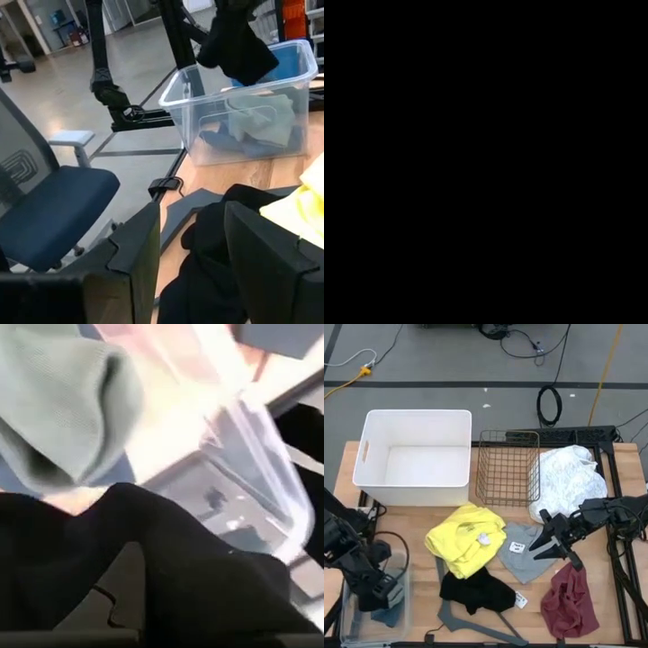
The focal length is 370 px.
(1) What's the camera's distance to the sage green cloth at [33, 378] (cm)? Format: JSON
Solution: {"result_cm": 17.7}
(2) Depth reading at pixel [291, 398] (cm)? Format: JSON
Solution: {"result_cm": 36.8}
(3) Which has the larger depth value, pixel [145, 591] or pixel [113, 341]? Format: JSON
Solution: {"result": "pixel [113, 341]"}
(4) How far does the camera sit from pixel [104, 349] (cm)? Format: JSON
Solution: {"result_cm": 18.2}
(5) How distant is pixel [104, 349] from the sage green cloth at [33, 378] (cm)? Format: JSON
Solution: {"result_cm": 3.8}
(6) What's the distance from my viewpoint to pixel [207, 605] (cm)? Format: JSON
Solution: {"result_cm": 6.5}
(7) If you stretched a string from pixel [113, 341] straight to pixel [121, 324], how long would it be (cm)? Format: JSON
Solution: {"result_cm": 1.3}
(8) What margin of depth does pixel [137, 480] have over pixel [121, 324] (cm)? Format: JSON
Solution: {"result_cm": 8.3}
